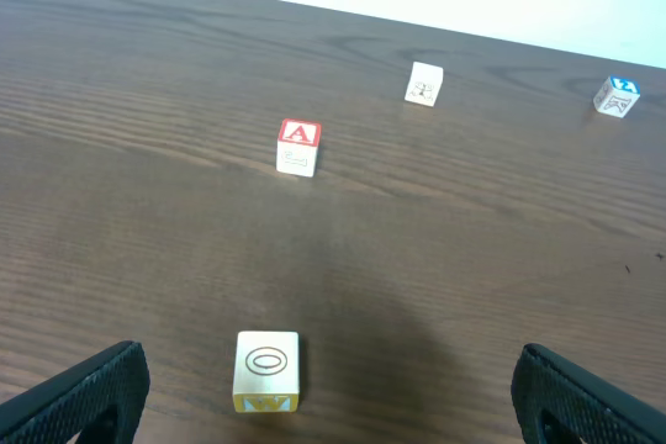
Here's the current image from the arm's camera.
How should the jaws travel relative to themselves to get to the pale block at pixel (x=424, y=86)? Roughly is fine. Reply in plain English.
Roughly 10cm right, 2cm up and 34cm forward.

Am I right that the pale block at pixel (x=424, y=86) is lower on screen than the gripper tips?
No.

